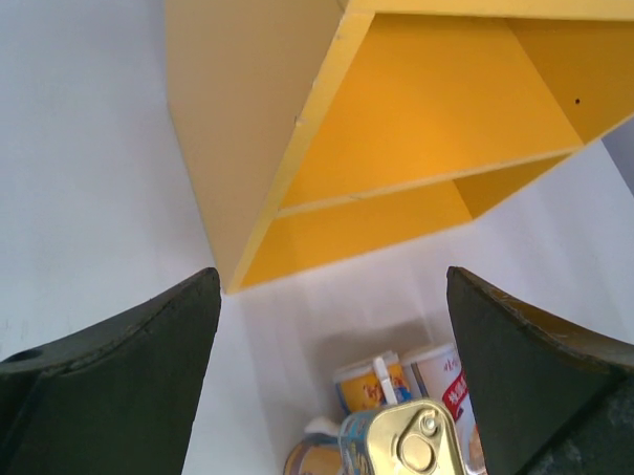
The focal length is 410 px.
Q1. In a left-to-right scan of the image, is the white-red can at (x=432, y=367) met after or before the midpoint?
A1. After

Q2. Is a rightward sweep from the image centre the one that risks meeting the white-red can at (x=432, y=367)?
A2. Yes

